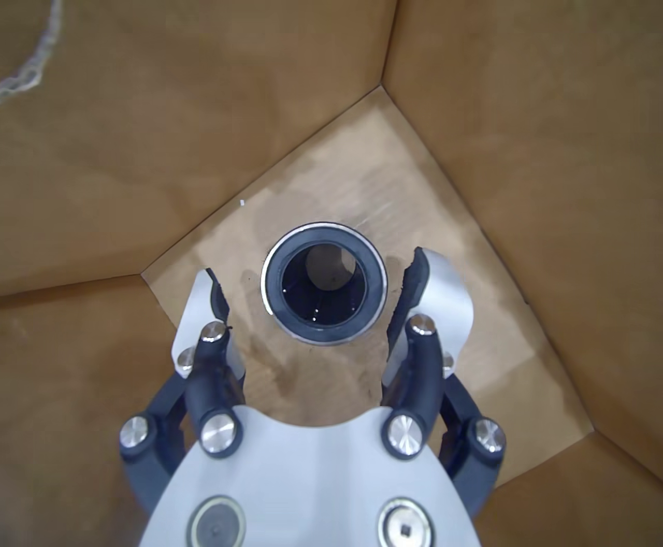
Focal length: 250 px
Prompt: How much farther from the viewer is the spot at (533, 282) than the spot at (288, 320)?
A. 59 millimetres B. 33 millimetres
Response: B

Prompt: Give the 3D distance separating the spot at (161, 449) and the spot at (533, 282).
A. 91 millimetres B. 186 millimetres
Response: B

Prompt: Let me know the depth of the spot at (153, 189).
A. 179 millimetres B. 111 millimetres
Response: B

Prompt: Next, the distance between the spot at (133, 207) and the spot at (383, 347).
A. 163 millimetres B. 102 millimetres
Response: A

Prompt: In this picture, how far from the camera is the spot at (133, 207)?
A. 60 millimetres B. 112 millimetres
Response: B

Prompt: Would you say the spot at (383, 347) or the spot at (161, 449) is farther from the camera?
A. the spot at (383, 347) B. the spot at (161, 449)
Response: A

